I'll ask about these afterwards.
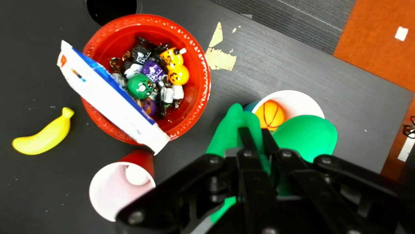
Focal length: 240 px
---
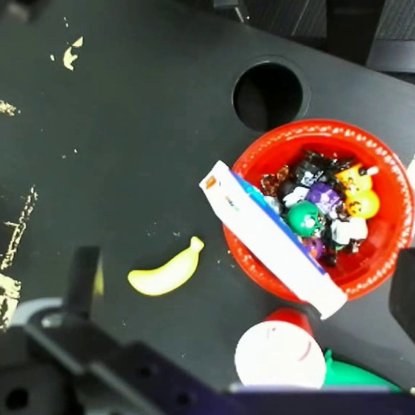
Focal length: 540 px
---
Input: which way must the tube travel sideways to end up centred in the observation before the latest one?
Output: right
